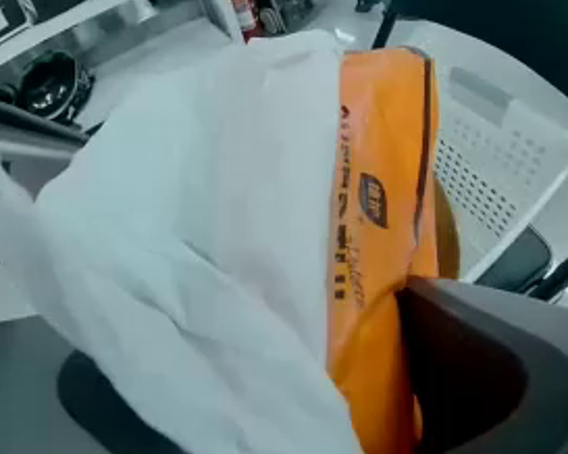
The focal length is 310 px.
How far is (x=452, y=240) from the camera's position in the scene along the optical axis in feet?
1.109

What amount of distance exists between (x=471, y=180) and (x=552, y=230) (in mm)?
651

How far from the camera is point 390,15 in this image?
15.89 inches

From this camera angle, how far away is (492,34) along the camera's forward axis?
0.914 ft

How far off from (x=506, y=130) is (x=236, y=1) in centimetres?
161.2

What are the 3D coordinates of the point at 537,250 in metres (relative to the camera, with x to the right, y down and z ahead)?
(0.346, 0.056, 0.372)

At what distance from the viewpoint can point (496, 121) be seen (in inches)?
10.74

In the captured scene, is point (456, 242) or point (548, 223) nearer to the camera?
point (456, 242)

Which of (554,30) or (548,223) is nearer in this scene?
(554,30)

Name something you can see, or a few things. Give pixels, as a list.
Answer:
- orange packet (381, 207)
- white sheet (182, 244)

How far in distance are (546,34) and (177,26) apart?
194.2 centimetres

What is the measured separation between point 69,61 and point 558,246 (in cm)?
207.6

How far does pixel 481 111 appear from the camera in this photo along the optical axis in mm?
282

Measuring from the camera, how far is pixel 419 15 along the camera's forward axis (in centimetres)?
35.9

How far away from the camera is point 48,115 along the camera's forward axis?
3.992ft

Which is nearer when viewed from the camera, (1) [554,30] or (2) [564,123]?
(1) [554,30]

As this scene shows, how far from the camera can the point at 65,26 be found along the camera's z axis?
95.1 cm

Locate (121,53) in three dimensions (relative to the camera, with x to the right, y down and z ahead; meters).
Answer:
(-0.999, -0.956, 1.578)
